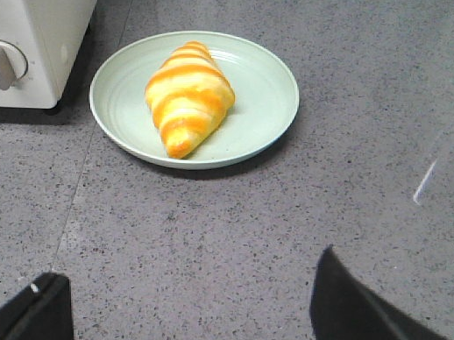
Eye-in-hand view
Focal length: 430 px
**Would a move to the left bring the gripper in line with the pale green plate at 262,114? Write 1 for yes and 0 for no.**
0

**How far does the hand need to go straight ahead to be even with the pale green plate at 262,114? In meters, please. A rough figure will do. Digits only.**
0.32

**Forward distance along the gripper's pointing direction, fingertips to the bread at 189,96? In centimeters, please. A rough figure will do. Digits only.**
28

